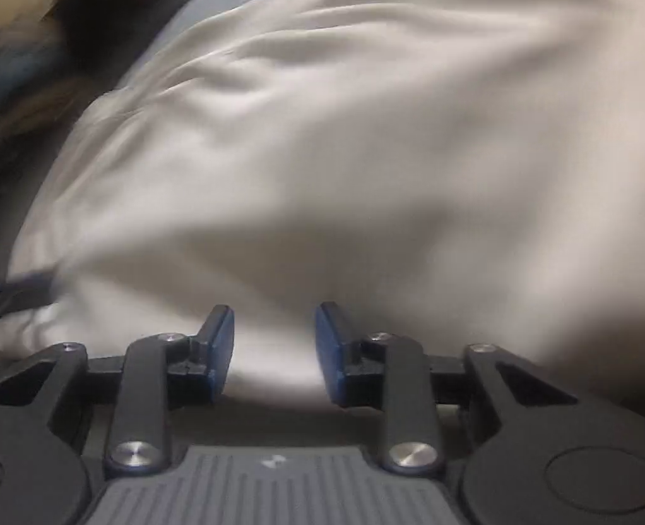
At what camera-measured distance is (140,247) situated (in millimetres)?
249

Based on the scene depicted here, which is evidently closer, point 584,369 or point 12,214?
point 584,369

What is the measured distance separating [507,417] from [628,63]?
5.15 inches

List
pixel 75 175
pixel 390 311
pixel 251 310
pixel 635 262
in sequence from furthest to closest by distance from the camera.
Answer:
pixel 75 175 → pixel 251 310 → pixel 390 311 → pixel 635 262

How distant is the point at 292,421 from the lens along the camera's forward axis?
0.159 m

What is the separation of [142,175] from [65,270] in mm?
94

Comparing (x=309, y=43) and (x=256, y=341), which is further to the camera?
(x=309, y=43)

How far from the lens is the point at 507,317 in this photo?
4.82 inches

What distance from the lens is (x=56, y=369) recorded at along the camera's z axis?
0.246ft

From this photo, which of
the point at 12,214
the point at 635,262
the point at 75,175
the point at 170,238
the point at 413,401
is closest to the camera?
the point at 413,401

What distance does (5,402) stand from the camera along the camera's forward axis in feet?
0.214

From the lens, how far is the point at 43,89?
55.7cm

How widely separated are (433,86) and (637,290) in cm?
11.5

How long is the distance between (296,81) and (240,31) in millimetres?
132

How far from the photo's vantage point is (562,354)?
0.109 meters

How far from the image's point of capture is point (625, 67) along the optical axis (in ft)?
0.413

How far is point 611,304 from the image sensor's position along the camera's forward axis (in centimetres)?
10.2

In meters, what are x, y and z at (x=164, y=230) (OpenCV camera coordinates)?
(-0.084, -0.016, 0.241)

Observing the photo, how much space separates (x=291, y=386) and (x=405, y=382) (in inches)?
3.36

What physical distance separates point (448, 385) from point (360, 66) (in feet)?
0.541

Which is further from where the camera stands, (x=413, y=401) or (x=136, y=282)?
(x=136, y=282)

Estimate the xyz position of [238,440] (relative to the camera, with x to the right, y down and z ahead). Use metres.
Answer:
(-0.030, 0.068, 0.168)

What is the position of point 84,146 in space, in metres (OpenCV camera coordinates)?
(-0.236, -0.112, 0.416)
